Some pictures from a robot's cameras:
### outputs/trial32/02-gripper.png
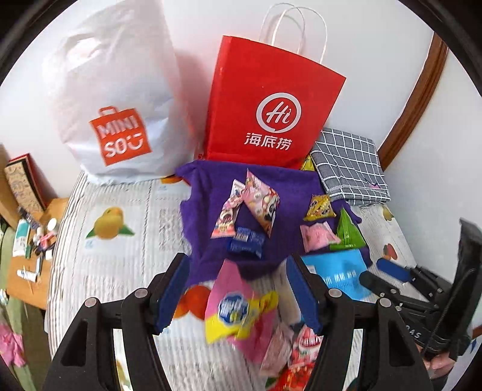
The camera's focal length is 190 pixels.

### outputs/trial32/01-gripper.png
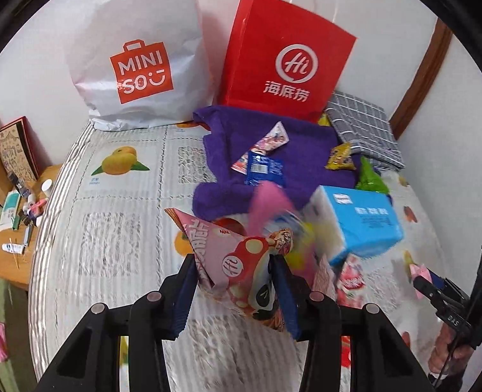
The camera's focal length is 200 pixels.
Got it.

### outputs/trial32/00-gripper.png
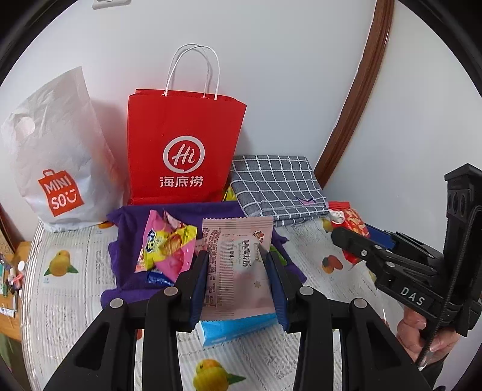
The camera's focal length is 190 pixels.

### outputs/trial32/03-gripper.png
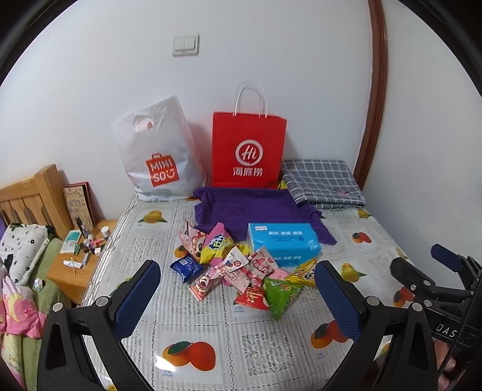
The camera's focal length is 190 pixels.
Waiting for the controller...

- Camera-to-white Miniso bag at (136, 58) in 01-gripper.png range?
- Roughly 8.0 inches.
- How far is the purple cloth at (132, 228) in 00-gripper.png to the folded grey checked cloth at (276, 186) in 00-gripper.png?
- Roughly 15.9 inches.
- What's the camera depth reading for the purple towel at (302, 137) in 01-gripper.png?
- Roughly 15.8 inches.
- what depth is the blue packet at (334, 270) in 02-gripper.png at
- Roughly 8.9 inches.
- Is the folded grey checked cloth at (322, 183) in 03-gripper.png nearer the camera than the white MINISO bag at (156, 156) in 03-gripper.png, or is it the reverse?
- The white MINISO bag.
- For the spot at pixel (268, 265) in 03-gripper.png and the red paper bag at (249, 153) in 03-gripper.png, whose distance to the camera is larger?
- The red paper bag at (249, 153) in 03-gripper.png.
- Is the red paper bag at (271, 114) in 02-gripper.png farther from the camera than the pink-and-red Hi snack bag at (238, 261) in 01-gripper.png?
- Yes.
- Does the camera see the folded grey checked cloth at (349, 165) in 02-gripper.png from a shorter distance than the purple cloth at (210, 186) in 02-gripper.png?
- No.
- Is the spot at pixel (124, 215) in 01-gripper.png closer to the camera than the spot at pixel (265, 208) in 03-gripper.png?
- Yes.
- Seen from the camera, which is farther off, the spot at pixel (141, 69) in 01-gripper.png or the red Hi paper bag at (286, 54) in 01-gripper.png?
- The red Hi paper bag at (286, 54) in 01-gripper.png.
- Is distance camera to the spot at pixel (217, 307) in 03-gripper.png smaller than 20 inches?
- Yes.
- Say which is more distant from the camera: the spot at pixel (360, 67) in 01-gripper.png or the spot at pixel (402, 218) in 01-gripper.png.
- The spot at pixel (360, 67) in 01-gripper.png.
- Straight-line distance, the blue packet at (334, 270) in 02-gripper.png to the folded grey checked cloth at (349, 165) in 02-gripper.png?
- Roughly 13.9 inches.
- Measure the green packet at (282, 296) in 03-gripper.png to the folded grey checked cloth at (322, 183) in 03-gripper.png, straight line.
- Roughly 20.4 inches.
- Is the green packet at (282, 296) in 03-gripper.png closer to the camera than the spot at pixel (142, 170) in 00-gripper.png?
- Yes.
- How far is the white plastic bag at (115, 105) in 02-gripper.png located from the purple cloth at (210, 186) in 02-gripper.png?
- Roughly 8.8 inches.
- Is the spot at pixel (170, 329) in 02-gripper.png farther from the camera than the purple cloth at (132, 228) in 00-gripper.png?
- No.
